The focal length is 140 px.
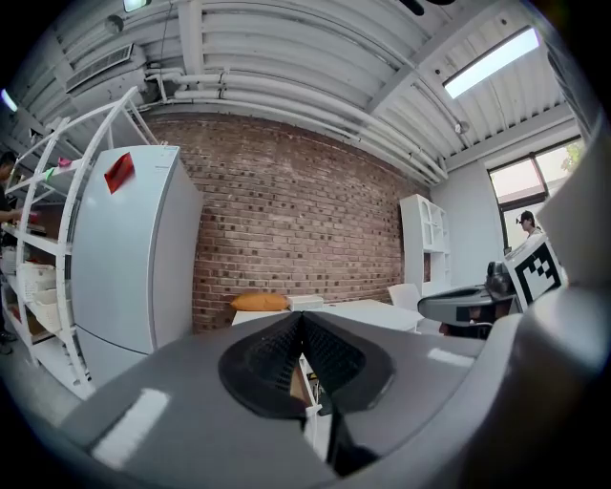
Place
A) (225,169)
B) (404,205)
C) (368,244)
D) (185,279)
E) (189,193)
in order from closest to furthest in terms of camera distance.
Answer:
(189,193)
(185,279)
(225,169)
(368,244)
(404,205)

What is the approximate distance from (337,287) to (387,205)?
1250 millimetres

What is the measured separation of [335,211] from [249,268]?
3.101 feet

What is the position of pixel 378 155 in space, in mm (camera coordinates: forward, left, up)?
(1766, -1071, 1287)

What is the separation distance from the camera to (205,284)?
92.7 cm

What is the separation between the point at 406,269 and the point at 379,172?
4.432 ft

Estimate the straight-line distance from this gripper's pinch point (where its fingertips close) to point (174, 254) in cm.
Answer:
80.7

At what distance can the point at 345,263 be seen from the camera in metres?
1.35

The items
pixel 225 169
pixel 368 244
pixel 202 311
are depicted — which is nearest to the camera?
pixel 202 311

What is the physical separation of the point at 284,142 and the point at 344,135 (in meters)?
0.78

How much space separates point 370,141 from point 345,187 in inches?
32.50

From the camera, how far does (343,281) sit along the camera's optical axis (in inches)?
52.09

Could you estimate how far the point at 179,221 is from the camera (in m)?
0.59

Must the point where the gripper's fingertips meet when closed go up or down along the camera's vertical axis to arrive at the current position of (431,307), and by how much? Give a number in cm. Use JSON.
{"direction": "down", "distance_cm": 3.1}

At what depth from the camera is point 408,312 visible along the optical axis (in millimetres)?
896

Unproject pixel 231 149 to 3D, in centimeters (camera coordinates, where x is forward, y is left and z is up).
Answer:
(109.6, 66.4, 86.1)

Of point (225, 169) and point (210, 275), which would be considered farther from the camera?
point (225, 169)

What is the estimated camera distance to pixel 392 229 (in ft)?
5.51

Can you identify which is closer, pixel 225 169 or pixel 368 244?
pixel 225 169

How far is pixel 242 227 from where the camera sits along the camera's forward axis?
1067 mm

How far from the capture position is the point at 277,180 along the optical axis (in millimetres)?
1214

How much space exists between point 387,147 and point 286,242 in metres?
1.88

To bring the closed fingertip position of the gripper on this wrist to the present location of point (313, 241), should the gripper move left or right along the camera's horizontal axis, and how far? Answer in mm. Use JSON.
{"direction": "right", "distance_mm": 72}

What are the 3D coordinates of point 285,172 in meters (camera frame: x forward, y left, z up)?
(1.251, 0.172, 0.663)

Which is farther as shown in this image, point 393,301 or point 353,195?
point 353,195

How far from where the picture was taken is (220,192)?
1.03m

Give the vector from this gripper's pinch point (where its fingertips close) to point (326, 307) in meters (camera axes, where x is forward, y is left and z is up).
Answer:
(1.003, -0.175, -0.462)
